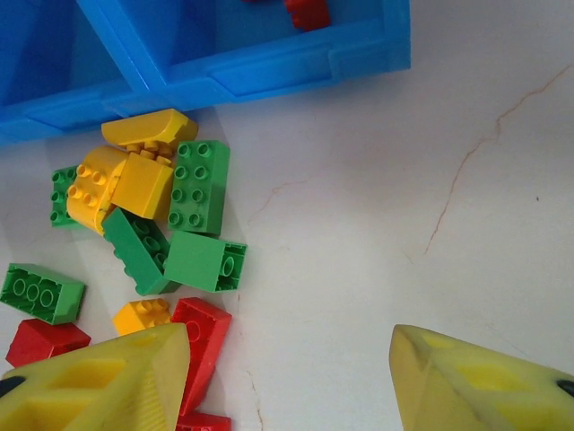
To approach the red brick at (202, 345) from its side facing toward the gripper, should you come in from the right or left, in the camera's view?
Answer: Right.
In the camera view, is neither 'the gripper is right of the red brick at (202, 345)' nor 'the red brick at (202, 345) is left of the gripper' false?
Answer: Yes.
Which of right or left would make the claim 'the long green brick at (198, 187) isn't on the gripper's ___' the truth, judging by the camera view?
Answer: Right.
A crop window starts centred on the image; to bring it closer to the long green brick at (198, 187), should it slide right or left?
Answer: Left.
